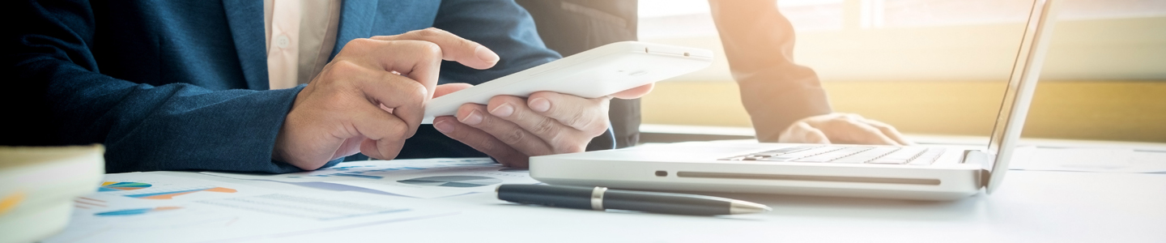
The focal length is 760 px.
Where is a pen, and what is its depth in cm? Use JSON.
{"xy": [624, 198], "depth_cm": 34.2}
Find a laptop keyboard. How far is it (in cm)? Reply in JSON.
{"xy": [847, 155], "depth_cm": 48.2}
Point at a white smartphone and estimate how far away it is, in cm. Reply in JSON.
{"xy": [583, 74], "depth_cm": 45.1}
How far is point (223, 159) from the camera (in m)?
0.532
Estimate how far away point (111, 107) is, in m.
0.571
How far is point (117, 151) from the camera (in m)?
0.554
